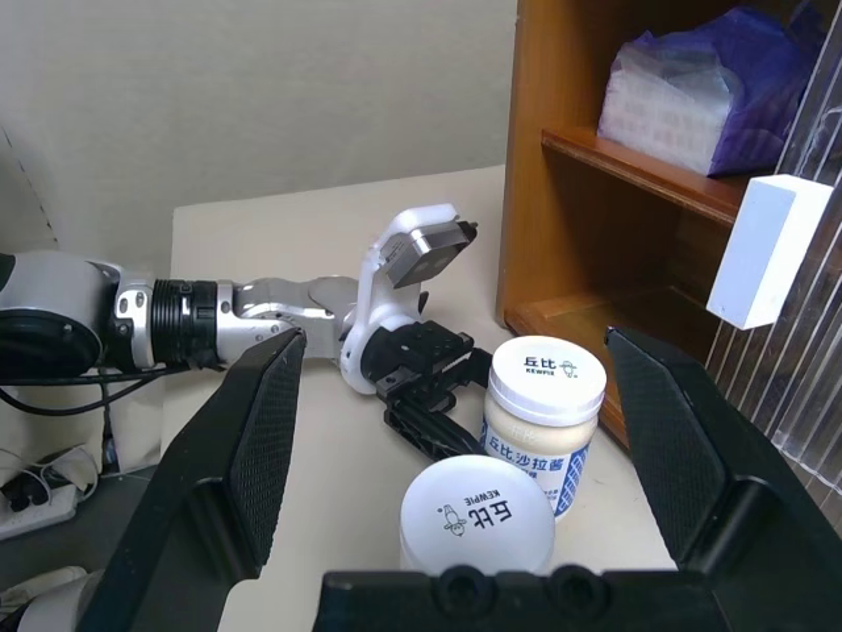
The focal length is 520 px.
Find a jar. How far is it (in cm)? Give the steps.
Location: (545, 394)
Opposite edges: (484, 411), (592, 437)
Apparent size = sqrt((592 - 484)**2 + (437 - 411)**2) = 111 px
True size ~ 5.0 cm
Depth = focal length * true size / apparent size = 520 * 5.0 / 111 = 23.4 cm
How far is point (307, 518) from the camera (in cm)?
28.3
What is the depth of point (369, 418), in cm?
34.8
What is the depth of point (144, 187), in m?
0.860
